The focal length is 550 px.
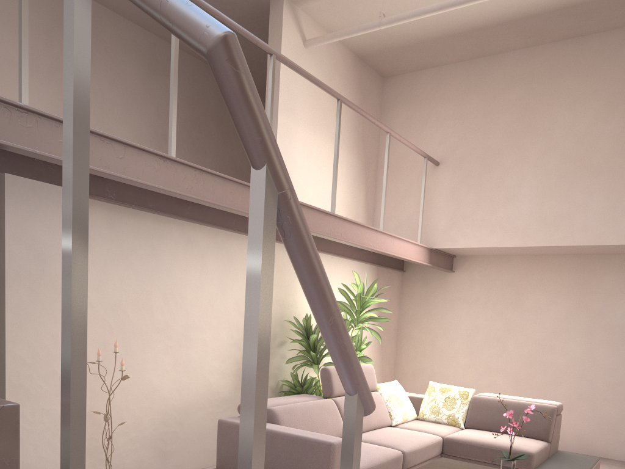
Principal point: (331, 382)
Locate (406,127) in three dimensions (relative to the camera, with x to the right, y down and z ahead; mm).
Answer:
(892, -3010, 6531)

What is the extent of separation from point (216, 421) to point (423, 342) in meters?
3.44

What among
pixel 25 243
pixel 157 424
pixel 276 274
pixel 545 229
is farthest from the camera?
pixel 545 229

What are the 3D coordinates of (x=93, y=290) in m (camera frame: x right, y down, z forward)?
(-1.61, -0.62, 3.73)

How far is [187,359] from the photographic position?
4.48m

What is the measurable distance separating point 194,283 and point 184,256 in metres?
0.23

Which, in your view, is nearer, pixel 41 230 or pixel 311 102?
pixel 41 230

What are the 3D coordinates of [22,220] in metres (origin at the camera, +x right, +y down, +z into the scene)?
(-1.74, -0.92, 3.12)

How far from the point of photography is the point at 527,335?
6567 millimetres

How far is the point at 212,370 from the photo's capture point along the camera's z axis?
15.5ft

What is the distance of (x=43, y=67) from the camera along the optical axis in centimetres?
504

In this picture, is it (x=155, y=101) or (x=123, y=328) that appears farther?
(x=155, y=101)

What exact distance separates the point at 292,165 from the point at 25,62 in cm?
313

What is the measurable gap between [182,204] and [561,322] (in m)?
4.38

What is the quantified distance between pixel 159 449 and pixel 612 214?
474 cm

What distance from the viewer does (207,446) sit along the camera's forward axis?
4789mm

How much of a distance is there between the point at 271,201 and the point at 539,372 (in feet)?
20.4

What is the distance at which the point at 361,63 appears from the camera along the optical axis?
6232mm

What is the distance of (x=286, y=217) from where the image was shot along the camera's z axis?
0.87 m

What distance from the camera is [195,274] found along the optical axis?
4455 mm

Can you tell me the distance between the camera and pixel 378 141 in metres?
6.73

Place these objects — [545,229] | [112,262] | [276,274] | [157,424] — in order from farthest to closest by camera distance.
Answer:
[545,229]
[276,274]
[157,424]
[112,262]

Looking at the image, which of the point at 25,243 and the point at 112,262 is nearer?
the point at 25,243
